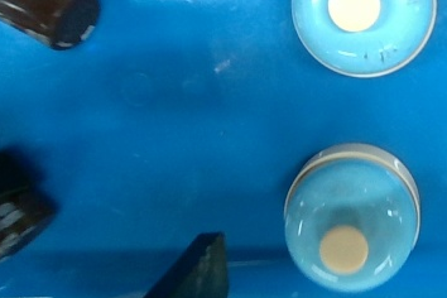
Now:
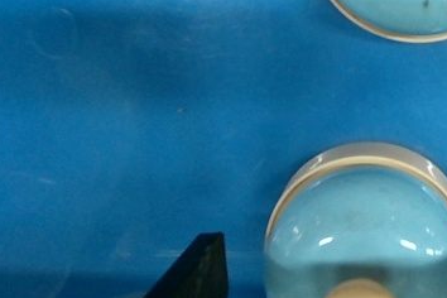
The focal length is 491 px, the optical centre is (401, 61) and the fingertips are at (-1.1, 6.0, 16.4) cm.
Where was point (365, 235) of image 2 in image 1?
[344, 200]
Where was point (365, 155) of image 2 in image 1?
[344, 152]
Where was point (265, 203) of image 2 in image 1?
[283, 192]
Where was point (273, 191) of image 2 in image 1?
[288, 183]
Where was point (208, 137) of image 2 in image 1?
[242, 150]
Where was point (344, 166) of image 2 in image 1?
[330, 160]
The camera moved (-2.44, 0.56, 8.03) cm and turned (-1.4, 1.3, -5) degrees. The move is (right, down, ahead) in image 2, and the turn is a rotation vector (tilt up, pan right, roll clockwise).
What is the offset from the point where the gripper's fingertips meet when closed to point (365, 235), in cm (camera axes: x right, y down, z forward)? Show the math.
Match in image 1: (344, 200)
Lens distortion: small
Without the rotation = (344, 200) rotated by (1.4, -1.3, 5) degrees = (322, 182)
Parallax in y = 182 - 235 = -53 px
Pixels from centre = 182 - 61 = 121 px
Depth = (focal length * move down - pixels from centre * move ahead) / parallax = (491 * 0.56 - 121 * 8.03) / (-53) = (274.96 - 971.63) / (-53) = -696.67 / (-53) = 13.1 cm
Right of the camera = (x - centre x) * depth / focal length = (365 - 401) * 13.1 / 491 = -1.0 cm
Down from the camera = (y - centre y) * depth / focal length = (235 - 61) * 13.1 / 491 = 4.6 cm
From the fingertips = (right, down, depth) - fingertips = (-1.0, 4.6, 13.1) - (-1.1, 6.0, 16.4) = (0.1, -1.4, -3.3) cm
Between the fingers? maybe
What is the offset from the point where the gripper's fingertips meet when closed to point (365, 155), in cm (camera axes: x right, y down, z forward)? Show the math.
Match in image 1: (344, 152)
Lens distortion: small
Without the rotation = (344, 152) rotated by (1.4, -1.3, 5) degrees = (326, 134)
Parallax in x = 326 - 365 = -39 px
Pixels from centre = 326 - 401 = -75 px
Depth = (focal length * move right - pixels from centre * move ahead) / parallax = (491 * (-2.44) - (-75) * 8.03) / (-39) = (-1198.04 - (-602.25)) / (-39) = -595.79 / (-39) = 15.3 cm
Right of the camera = (x - centre x) * depth / focal length = (365 - 401) * 15.3 / 491 = -1.1 cm
Down from the camera = (y - centre y) * depth / focal length = (155 - 61) * 15.3 / 491 = 2.9 cm
From the fingertips = (right, down, depth) - fingertips = (-1.1, 2.9, 15.3) - (-1.1, 6.0, 16.4) = (0.0, -3.1, -1.1) cm
Between the fingers? no
